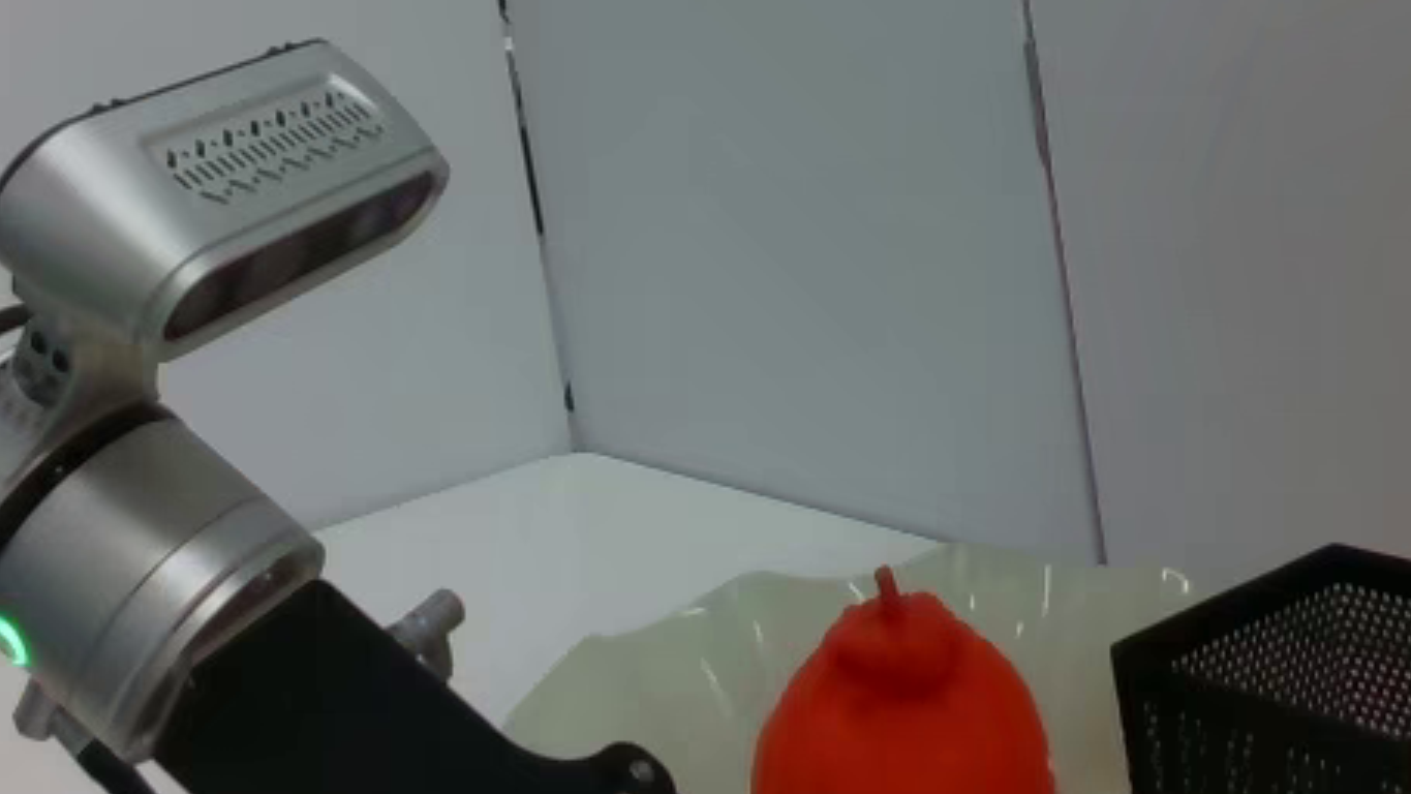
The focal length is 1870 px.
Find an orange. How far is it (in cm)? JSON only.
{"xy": [907, 752], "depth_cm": 50.5}
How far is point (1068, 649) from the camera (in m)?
0.60
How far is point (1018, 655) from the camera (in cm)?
60.6
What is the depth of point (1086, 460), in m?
0.72
